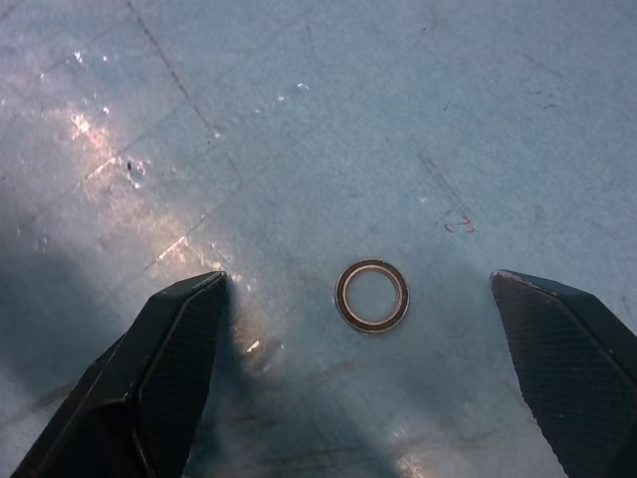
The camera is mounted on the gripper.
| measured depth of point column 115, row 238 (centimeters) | 10.7 |
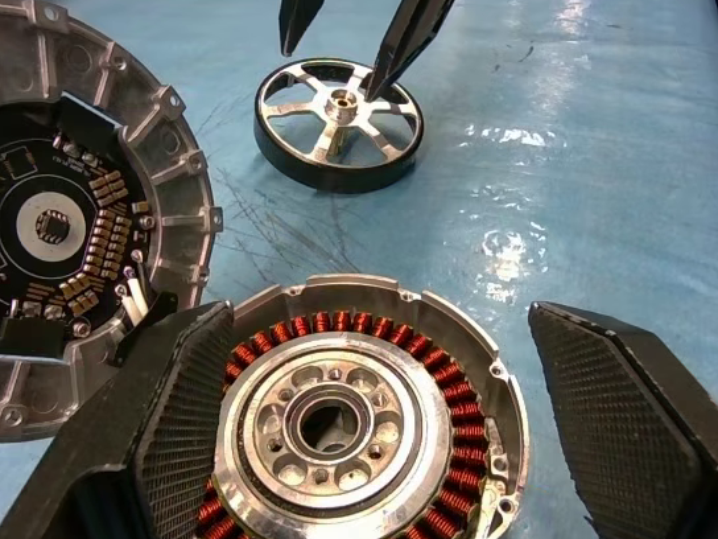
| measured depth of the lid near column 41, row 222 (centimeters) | 10.9 |
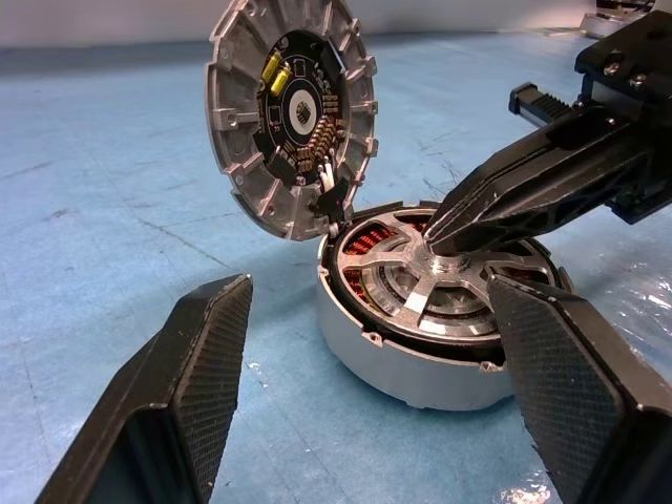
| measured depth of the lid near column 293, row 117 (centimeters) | 15.4 |
